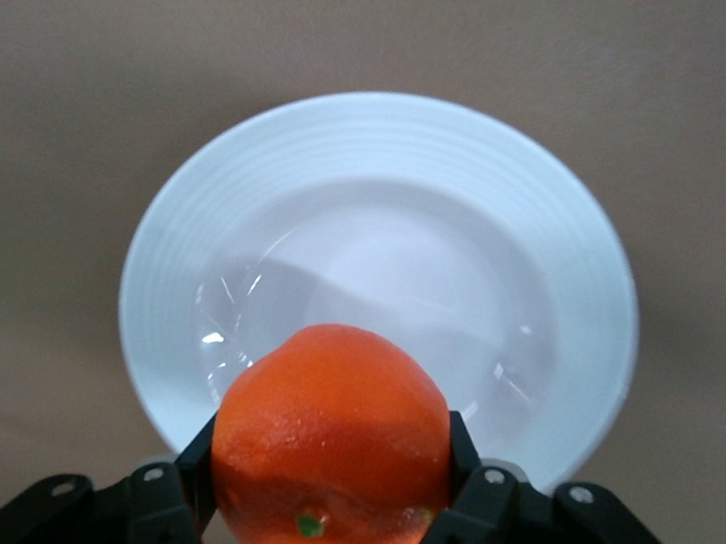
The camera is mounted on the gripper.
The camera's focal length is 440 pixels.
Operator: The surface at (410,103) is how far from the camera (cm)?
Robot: 16
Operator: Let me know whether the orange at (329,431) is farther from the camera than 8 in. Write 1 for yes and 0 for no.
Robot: 0
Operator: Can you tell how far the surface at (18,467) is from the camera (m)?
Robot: 0.26
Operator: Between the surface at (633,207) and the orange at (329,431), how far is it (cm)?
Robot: 15
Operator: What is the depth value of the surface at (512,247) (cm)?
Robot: 18
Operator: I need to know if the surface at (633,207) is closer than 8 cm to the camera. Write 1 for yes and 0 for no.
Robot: 0
